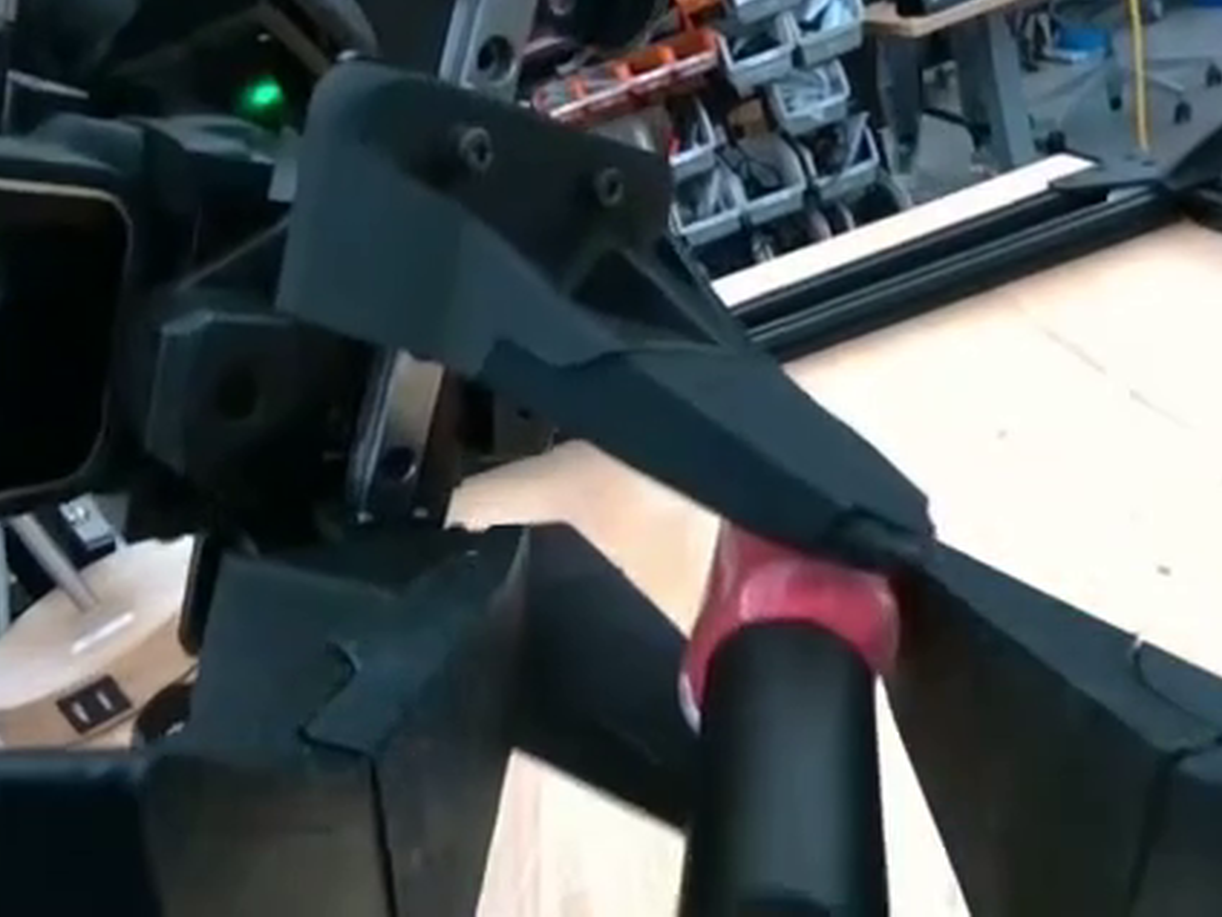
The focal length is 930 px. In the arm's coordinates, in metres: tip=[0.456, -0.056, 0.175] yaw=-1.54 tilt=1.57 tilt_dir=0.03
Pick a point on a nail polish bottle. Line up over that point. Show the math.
Nail polish bottle: pixel (785, 621)
Where the gripper would land: (693, 562)
Offset right in the image ≈ 0.007 m
Offset up in the image ≈ -0.020 m
Image right, in the arm's axes = (cos(yaw), sin(yaw)) = (cos(-1.54), sin(-1.54)) = (0.031, -1.000)
Image up, in the arm's axes = (-sin(yaw), cos(yaw)) = (1.000, 0.031)
Move = offset right · image right + offset up · image up = 0.007 · (0.031, -1.000) + (-0.020) · (1.000, 0.031) = (-0.020, -0.008) m
Target = tip + move = (0.456, -0.056) + (-0.020, -0.008) = (0.436, -0.064) m
Distance to move = √((-0.020)² + (-0.008)²) = 0.022 m
Lined up before the move (within 0.02 m)? 0.022 ≥ 0.02, so no
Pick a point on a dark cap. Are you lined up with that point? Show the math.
Dark cap: pixel (791, 765)
Where the gripper would land: (693, 562)
Offset right in the image ≈ 0.005 m
Offset up in the image ≈ -0.035 m
Image right, in the arm's axes = (cos(yaw), sin(yaw)) = (cos(-1.54), sin(-1.54)) = (0.031, -1.000)
Image up, in the arm's axes = (-sin(yaw), cos(yaw)) = (1.000, 0.031)
Move = offset right · image right + offset up · image up = 0.005 · (0.031, -1.000) + (-0.035) · (1.000, 0.031) = (-0.035, -0.006) m
Target = tip + move = (0.456, -0.056) + (-0.035, -0.006) = (0.421, -0.062) m
Distance to move = √((-0.035)² + (-0.006)²) = 0.036 m
Lined up (within 0.02 m)? 0.036 ≥ 0.02, so no
